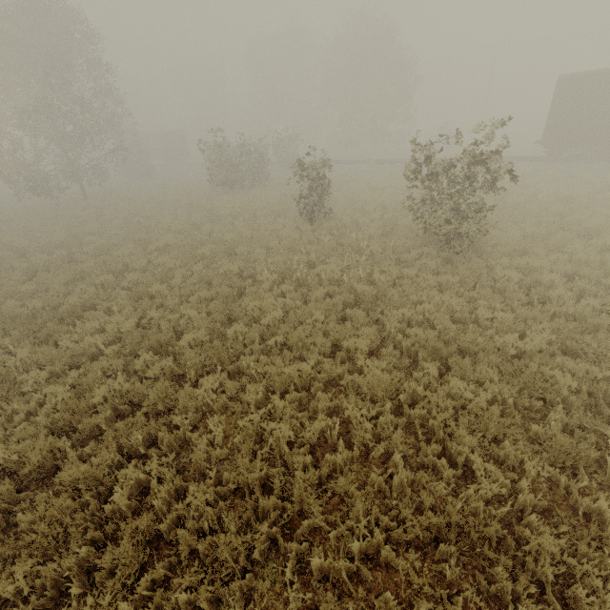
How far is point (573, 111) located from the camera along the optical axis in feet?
61.8

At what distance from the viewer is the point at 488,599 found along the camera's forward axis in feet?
10.9

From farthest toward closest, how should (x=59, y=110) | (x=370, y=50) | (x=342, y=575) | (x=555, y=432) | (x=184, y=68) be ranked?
(x=184, y=68)
(x=370, y=50)
(x=59, y=110)
(x=555, y=432)
(x=342, y=575)

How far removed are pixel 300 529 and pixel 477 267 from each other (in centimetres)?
810

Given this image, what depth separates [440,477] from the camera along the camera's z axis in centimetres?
444

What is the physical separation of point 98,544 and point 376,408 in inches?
176

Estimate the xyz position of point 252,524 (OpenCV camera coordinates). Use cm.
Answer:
(-68, 284, 395)

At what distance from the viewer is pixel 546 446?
4297 mm

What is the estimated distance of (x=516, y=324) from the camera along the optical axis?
676 cm

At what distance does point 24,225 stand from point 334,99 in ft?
114

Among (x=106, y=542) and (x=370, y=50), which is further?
(x=370, y=50)

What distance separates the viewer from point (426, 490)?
4324 millimetres

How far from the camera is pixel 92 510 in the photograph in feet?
14.0

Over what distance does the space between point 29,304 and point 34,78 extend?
2651cm

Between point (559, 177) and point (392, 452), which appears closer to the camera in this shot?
point (392, 452)

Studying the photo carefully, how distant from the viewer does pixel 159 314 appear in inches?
341

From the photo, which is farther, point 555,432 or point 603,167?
point 603,167

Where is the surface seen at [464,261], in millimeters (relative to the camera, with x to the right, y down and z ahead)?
(5063, -1375, 9672)

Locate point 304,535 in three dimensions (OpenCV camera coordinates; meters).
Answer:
(-0.01, 3.00, 3.98)

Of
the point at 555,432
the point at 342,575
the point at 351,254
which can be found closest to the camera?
the point at 342,575

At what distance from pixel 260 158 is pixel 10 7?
60.1ft
